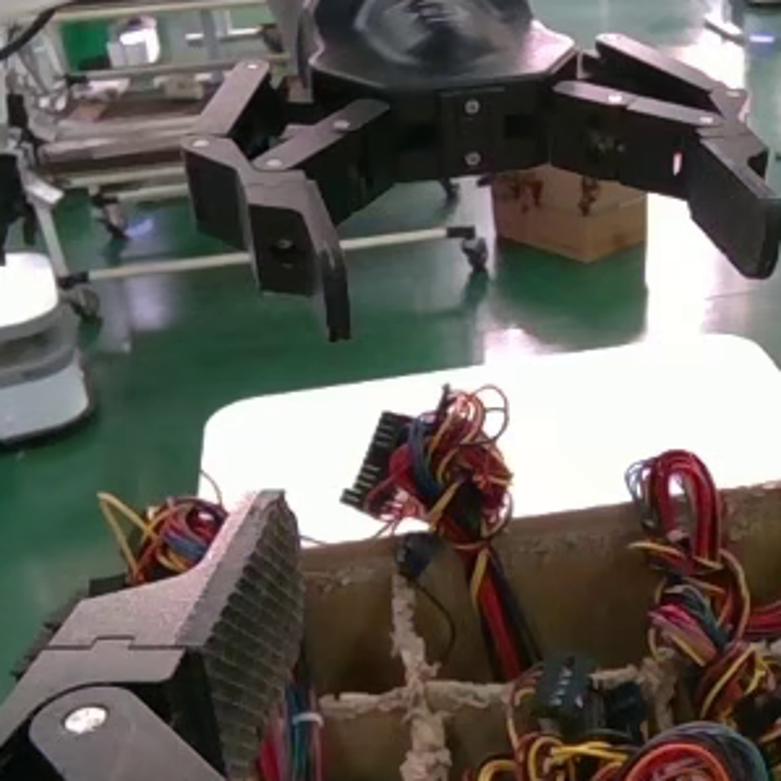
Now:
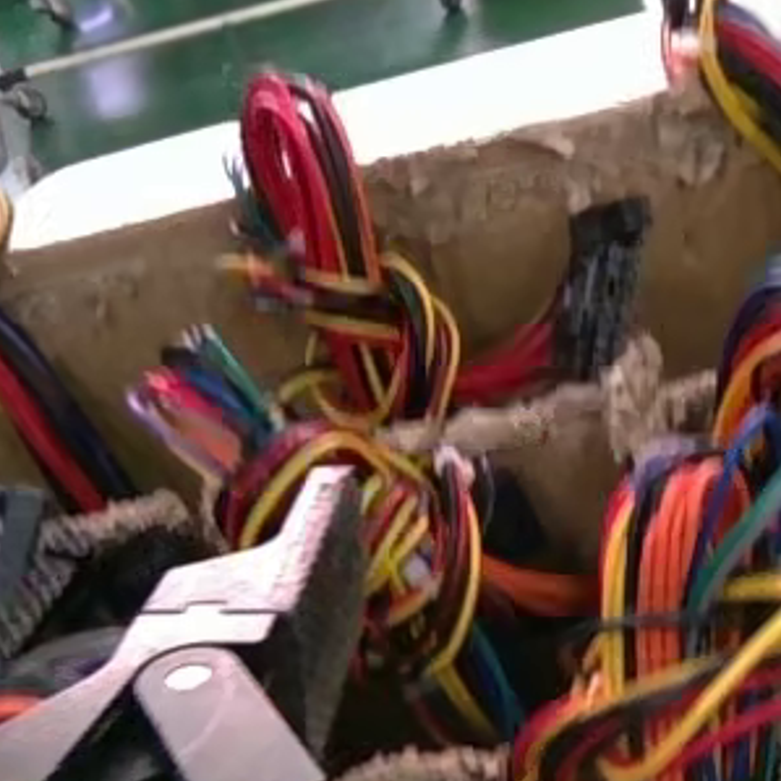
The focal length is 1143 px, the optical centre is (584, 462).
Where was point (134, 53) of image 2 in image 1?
[183, 271]
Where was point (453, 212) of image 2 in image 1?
[745, 525]
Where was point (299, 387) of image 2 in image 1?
[653, 614]
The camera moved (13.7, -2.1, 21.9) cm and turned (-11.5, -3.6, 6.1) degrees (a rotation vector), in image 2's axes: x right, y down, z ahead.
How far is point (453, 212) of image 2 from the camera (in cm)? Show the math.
Same point in image 1: (745, 525)
Lens distortion: small
Corrected for the turn = (745, 525) rotated by (11.5, 3.6, -6.1) degrees = (815, 272)
Disparity in x = 815 - 453 = 362 px
Pixels from centre = 815 - 584 = 231 px
Depth = (focal length * move right - pixels from centre * move ahead) / disparity = (1143 * 13.7 - 231 * 21.9) / 362 = (15659.1 - 5058.9) / 362 = 10600.2 / 362 = 29.3 cm
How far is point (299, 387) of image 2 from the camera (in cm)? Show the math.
Same point in image 1: (653, 614)
Lens distortion: small
Corrected for the turn = (653, 614) rotated by (11.5, 3.6, -6.1) degrees = (729, 372)
Disparity in x = 729 - 299 = 430 px
Pixels from centre = 729 - 584 = 145 px
Depth = (focal length * move right - pixels from centre * move ahead) / disparity = (1143 * 13.7 - 145 * 21.9) / 430 = (15659.1 - 3175.5) / 430 = 12483.6 / 430 = 29.0 cm
